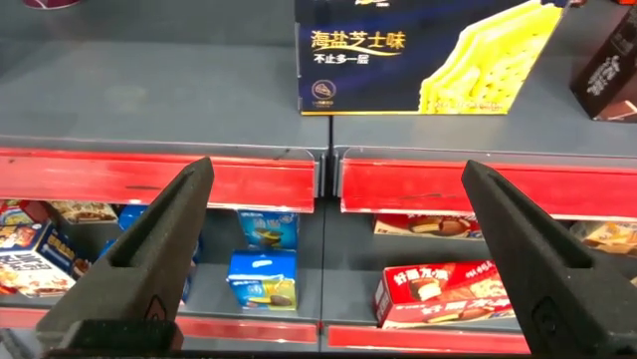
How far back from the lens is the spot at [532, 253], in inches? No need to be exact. 3 in
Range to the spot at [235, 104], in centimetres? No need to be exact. 26 cm
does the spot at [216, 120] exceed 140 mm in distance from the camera yes
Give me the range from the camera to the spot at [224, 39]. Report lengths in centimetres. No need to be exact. 32 cm
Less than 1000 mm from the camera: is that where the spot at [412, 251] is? yes
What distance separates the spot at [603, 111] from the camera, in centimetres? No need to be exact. 25 cm
